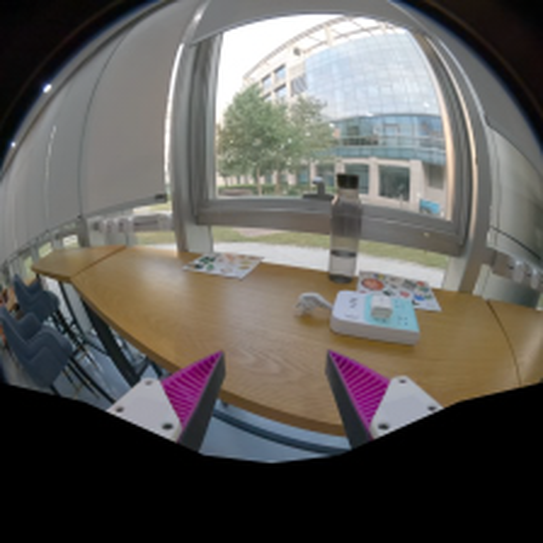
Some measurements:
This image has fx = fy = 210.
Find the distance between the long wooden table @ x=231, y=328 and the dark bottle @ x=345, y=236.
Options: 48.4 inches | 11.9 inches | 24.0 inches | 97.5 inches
11.9 inches

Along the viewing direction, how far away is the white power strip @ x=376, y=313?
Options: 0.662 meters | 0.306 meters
0.306 meters

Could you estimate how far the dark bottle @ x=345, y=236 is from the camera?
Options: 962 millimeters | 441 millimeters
441 millimeters

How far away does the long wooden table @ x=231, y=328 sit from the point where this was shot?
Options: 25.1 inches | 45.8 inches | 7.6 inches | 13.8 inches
13.8 inches

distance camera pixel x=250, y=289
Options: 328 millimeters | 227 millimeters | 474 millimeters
474 millimeters

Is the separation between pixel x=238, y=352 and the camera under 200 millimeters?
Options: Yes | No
No

